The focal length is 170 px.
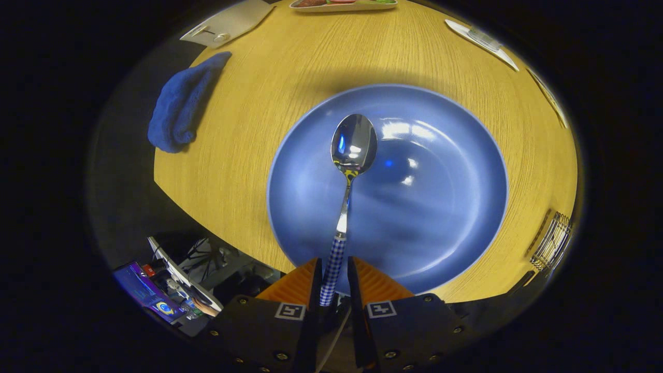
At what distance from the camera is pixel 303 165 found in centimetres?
13.1

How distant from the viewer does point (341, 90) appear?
125 millimetres

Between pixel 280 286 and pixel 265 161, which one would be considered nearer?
pixel 280 286

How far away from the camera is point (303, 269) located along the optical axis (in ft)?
0.382

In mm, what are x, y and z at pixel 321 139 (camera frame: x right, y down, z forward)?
(-11, -48, 125)

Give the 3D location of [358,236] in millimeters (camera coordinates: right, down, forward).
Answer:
(19, 42, 139)

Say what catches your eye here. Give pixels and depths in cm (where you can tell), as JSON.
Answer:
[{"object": "wire cutlery holder", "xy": [554, 241]}, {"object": "blue plate", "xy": [456, 207], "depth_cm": 11.7}, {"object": "spoon", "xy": [353, 145], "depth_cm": 11.5}]

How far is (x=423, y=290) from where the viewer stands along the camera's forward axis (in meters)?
0.113

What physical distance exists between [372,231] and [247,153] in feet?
0.490

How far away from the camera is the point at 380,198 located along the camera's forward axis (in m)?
0.132

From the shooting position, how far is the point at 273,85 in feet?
0.440

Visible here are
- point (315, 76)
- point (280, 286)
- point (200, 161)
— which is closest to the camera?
point (280, 286)

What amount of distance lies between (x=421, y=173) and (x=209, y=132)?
0.821 ft

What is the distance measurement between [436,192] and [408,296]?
0.300 feet

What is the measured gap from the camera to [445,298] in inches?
5.64

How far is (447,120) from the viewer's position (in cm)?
10.0

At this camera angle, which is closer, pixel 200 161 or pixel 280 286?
pixel 280 286

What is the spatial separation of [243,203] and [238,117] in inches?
4.44
